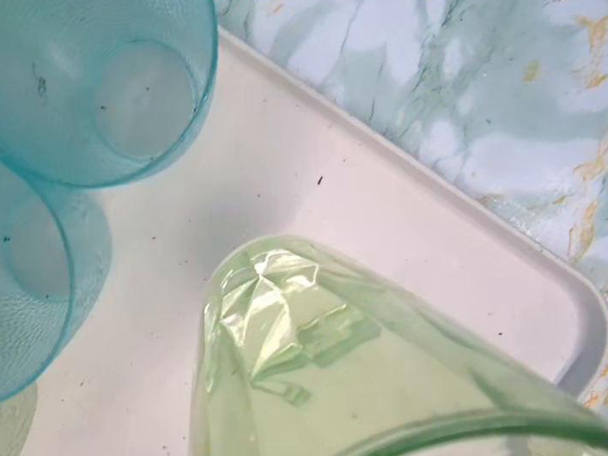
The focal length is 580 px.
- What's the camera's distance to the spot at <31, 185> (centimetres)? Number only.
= 16.5
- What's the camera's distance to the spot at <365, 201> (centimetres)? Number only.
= 29.4
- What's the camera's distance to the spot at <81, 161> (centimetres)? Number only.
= 16.6
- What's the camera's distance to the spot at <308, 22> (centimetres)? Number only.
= 28.9
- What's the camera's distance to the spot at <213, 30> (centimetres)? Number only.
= 16.9
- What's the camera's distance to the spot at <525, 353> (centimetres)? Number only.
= 30.7
